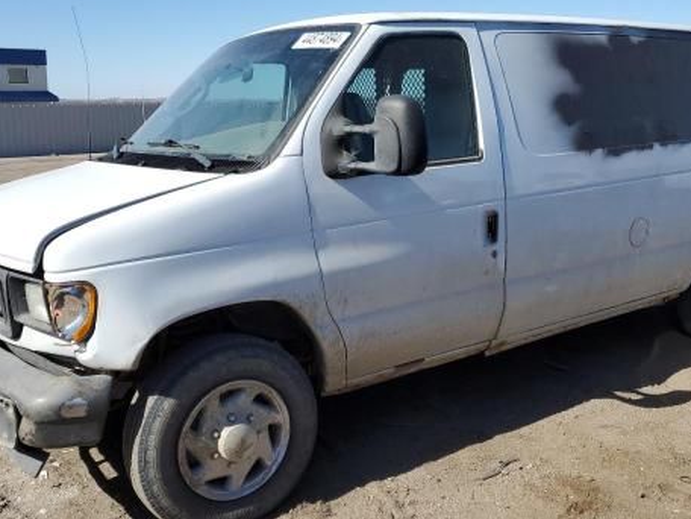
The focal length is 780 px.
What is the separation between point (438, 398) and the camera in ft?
15.2

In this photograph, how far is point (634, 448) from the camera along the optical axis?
392cm

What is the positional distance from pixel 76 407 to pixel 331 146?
146 cm

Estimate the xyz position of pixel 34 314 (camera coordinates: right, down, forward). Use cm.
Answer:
(-121, 21, 312)

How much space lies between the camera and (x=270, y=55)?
3943mm

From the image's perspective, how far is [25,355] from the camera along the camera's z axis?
3.27 metres

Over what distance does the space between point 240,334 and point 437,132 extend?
1.35 meters

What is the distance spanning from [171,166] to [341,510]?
1709 mm

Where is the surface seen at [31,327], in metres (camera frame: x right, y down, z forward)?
(-1.23, 0.26, 3.13)

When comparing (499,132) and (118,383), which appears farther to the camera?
(499,132)

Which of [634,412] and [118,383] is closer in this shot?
[118,383]

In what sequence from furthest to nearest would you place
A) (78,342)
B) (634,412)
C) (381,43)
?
(634,412) → (381,43) → (78,342)

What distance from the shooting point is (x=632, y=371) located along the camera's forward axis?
16.3 ft

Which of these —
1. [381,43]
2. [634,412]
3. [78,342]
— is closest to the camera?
[78,342]

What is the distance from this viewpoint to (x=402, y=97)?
3.18 meters

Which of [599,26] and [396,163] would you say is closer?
[396,163]

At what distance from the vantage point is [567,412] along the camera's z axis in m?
4.38

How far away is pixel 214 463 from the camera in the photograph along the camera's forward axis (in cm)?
330

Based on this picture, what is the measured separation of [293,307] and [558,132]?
1.81 metres

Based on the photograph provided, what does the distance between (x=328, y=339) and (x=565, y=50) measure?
2.18 metres

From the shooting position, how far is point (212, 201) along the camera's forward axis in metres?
3.13

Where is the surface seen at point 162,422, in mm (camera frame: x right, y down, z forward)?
(-710, 633, 3100)

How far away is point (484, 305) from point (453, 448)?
74 centimetres
